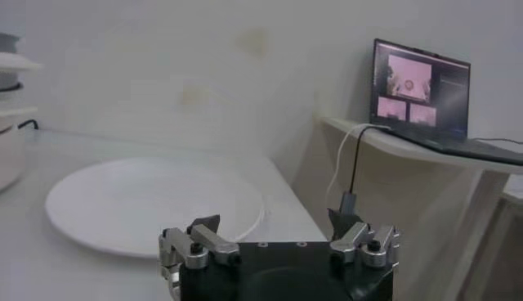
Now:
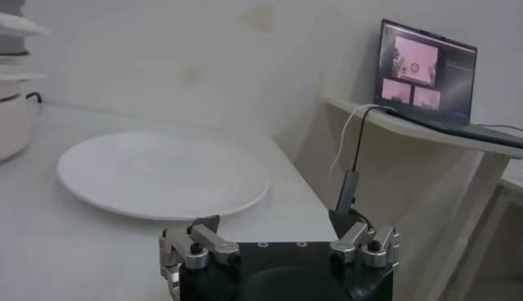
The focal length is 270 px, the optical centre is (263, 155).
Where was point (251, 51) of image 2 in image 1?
[246, 73]
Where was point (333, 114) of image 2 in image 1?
[329, 133]
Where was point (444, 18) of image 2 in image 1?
[435, 36]
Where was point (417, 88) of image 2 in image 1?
[412, 105]
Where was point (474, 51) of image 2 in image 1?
[467, 67]
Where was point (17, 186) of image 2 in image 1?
[5, 223]
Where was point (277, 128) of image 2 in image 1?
[274, 148]
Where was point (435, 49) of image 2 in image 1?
[429, 66]
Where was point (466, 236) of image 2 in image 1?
[470, 254]
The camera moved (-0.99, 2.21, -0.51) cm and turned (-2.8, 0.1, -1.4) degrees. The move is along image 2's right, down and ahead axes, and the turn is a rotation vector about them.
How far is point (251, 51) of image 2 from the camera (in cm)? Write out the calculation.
Match in image 1: (246, 73)
Lens distortion: small
Without the rotation = (246, 73) rotated by (2.8, -0.1, 1.4) degrees = (247, 58)
Parallax in y = 58 - 51 = 7 px, too small to triangulate
Estimated depth ≈ 74.5 cm
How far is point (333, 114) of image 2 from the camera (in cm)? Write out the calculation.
Match in image 1: (329, 133)
Lens distortion: small
Without the rotation = (329, 133) rotated by (2.8, -0.1, 1.4) degrees = (330, 121)
Parallax in y = 121 - 114 = 7 px, too small to triangulate
Estimated depth ≈ 84.8 cm
